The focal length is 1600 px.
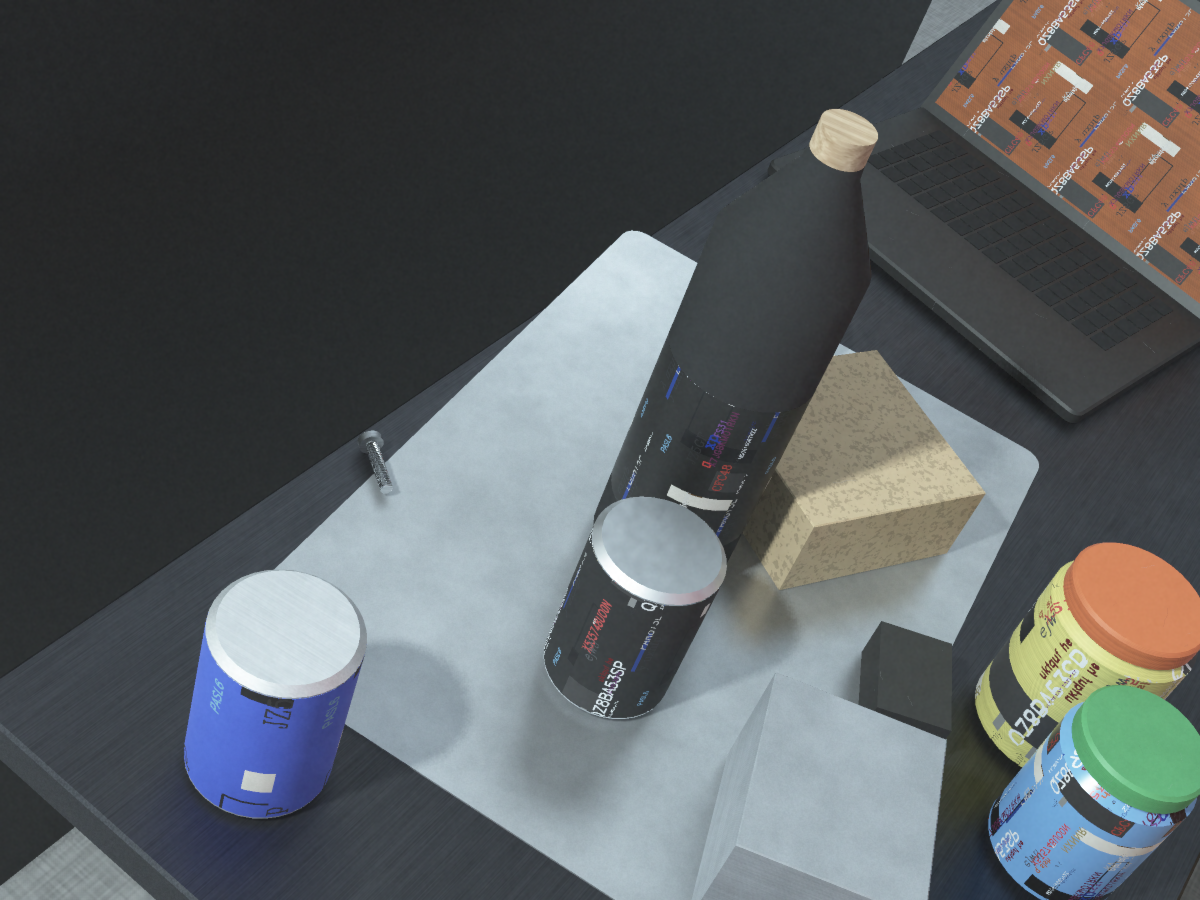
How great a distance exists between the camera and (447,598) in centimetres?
91.8

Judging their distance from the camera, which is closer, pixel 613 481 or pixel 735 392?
pixel 735 392

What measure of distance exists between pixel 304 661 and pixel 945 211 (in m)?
0.800

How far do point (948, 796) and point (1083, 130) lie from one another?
27.52 inches

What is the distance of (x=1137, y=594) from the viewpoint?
0.894 metres

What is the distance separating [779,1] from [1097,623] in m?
1.144

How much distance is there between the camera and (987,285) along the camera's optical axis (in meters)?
1.281

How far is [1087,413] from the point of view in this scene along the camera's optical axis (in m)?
1.205

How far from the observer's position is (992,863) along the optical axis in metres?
0.896

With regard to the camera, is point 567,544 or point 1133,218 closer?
point 567,544

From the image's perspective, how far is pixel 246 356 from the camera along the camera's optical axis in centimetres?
130.6

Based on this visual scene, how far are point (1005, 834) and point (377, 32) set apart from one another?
71.0 centimetres

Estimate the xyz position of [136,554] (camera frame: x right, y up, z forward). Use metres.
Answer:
(-0.391, -0.088, 1.354)

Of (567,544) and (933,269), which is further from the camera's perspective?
(933,269)

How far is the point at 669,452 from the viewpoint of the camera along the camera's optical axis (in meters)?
0.901

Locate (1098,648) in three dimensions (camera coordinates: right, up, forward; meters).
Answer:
(0.273, -0.109, 0.878)

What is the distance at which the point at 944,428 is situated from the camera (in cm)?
115.5
